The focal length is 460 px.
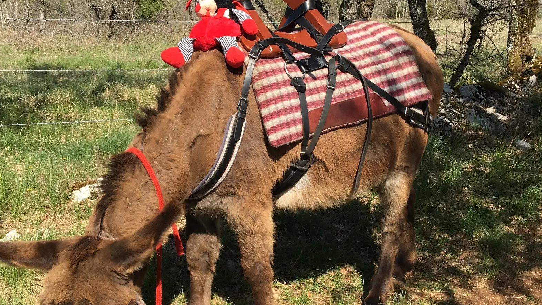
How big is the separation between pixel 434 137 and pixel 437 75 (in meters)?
2.19

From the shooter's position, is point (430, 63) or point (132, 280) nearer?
point (132, 280)

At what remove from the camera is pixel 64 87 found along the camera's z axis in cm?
719

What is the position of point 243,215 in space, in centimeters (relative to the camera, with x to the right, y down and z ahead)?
(-16, 37, 271)

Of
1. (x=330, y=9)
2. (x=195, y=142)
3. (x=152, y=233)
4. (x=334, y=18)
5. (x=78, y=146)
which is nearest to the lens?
(x=152, y=233)

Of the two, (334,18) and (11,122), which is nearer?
(11,122)

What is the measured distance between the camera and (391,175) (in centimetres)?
346

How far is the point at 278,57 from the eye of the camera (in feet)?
9.62

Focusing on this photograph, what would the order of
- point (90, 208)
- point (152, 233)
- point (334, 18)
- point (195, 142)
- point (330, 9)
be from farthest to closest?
point (334, 18)
point (330, 9)
point (90, 208)
point (195, 142)
point (152, 233)

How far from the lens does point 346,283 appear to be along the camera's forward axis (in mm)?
3828

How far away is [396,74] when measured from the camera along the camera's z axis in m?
3.26

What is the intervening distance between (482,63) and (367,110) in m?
8.11

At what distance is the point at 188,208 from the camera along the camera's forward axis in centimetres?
269

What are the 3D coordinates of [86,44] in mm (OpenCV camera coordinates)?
(-4779, -2799, 12105)

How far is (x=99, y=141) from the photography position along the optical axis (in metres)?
5.22

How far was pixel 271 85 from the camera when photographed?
9.05ft

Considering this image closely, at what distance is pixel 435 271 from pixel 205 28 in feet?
9.28

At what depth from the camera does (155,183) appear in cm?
237

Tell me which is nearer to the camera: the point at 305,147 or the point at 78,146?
the point at 305,147

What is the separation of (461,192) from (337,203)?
7.49 feet

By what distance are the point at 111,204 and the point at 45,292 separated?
49cm

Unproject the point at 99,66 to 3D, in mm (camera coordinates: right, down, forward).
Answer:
(-3301, -1645, 9002)

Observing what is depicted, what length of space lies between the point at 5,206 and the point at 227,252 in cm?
201
